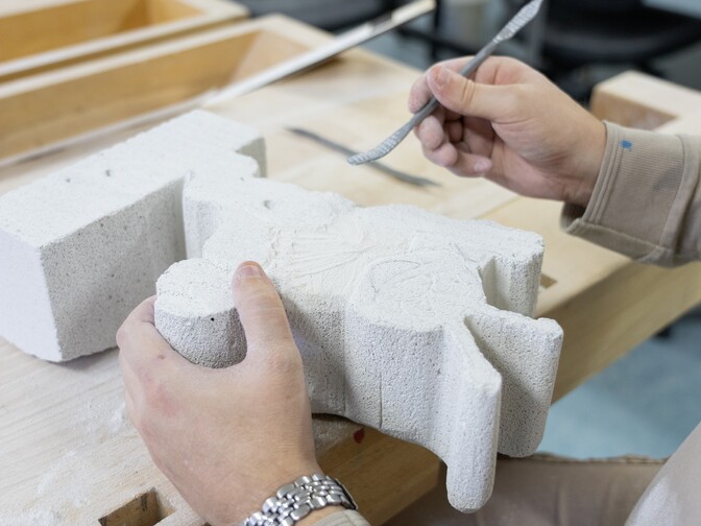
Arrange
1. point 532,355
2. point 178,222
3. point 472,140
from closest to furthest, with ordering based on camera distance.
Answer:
point 532,355 → point 178,222 → point 472,140

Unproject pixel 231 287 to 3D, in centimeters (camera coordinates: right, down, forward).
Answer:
(-10, 2, 68)

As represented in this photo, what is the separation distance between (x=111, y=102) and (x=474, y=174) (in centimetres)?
61

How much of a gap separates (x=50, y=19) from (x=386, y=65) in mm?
644

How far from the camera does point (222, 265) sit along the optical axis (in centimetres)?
72

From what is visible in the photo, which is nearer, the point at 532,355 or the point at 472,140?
the point at 532,355

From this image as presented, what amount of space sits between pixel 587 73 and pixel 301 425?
2.55 m

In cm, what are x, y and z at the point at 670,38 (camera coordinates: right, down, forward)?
(88, -62, 222)

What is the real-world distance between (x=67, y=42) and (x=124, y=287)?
2.97 ft

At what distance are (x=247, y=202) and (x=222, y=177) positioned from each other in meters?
0.06

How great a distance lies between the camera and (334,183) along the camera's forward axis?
109cm

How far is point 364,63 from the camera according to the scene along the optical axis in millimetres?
1454

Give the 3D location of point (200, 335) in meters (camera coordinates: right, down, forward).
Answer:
(-0.13, 0.06, 0.67)

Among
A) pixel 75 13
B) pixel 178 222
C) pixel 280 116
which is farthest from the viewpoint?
pixel 75 13

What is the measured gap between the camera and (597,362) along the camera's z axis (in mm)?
1021

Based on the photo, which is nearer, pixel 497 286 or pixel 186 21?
pixel 497 286

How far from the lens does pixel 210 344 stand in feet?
2.22

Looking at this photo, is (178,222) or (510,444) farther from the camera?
(178,222)

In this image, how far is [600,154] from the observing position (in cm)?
95

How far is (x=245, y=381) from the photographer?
628mm

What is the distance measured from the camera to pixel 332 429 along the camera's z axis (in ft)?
2.45

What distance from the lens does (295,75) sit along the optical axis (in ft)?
4.61

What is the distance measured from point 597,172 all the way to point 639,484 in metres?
0.37
